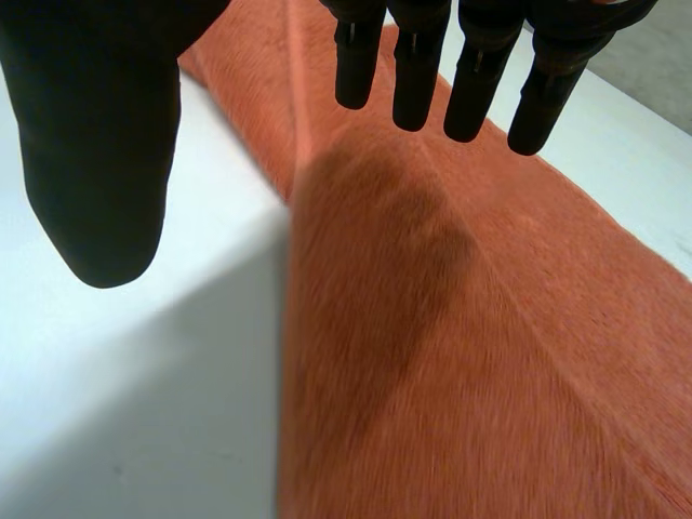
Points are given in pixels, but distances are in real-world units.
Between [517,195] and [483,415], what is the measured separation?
15.0 cm

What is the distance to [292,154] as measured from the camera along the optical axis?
0.822 feet

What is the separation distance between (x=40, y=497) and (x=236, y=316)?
9.2cm

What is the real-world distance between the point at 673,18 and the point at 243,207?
2.199 ft

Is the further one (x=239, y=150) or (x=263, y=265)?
(x=239, y=150)

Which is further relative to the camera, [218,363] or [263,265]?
[263,265]

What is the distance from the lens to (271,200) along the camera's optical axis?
0.240 m

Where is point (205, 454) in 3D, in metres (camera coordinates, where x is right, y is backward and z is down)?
(-0.052, -0.161, 0.076)

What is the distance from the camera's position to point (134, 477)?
0.151m

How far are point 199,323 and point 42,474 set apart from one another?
2.93 inches

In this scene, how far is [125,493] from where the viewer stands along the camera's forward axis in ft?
0.485

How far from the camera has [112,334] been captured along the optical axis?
0.178 meters

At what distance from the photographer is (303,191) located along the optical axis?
234 millimetres

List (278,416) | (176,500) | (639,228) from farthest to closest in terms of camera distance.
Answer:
1. (639,228)
2. (278,416)
3. (176,500)

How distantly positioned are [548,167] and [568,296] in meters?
0.171

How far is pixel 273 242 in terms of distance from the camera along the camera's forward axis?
0.223 m

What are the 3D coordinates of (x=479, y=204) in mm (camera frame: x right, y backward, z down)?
(85, -265, -32)

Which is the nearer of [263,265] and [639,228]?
[263,265]

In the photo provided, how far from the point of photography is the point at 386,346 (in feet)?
0.624

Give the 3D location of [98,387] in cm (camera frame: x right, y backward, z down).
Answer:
(-9.5, -16.5, 5.1)

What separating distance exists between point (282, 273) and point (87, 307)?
0.285 feet

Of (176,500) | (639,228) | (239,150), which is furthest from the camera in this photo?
(639,228)

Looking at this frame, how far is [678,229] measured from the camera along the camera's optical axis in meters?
0.366
